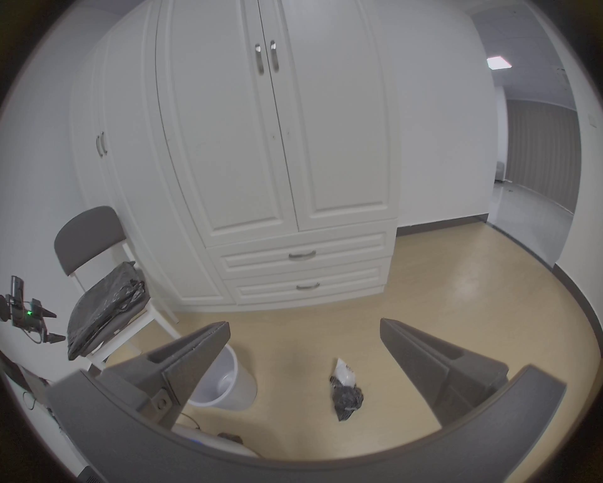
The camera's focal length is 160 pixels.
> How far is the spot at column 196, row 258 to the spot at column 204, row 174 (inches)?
15 inches
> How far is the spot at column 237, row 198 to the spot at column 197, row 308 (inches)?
30 inches
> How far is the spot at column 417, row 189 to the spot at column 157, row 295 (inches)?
76 inches
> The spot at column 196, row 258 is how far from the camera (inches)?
26 inches
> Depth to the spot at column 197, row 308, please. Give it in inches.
33 inches
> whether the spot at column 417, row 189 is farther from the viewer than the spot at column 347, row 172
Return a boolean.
True
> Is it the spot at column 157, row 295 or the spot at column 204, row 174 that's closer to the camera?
The spot at column 204, row 174
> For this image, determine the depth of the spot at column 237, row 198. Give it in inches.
21 inches
